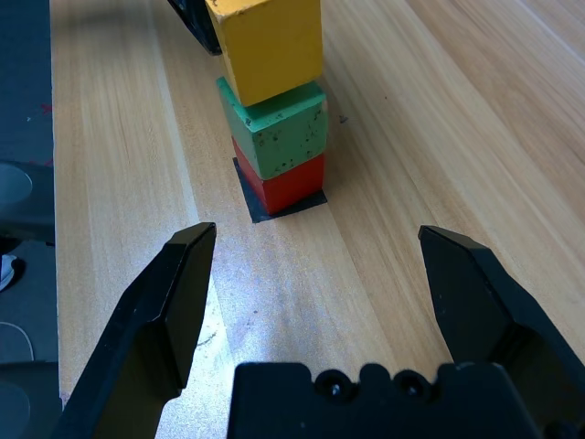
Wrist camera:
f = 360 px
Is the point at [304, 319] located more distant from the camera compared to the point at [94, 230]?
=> No
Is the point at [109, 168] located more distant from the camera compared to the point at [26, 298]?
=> No
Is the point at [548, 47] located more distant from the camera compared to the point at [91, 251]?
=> Yes
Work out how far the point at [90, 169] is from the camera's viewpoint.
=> Approx. 25.6 centimeters
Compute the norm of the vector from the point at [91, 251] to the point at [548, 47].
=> Approx. 35.7 centimeters
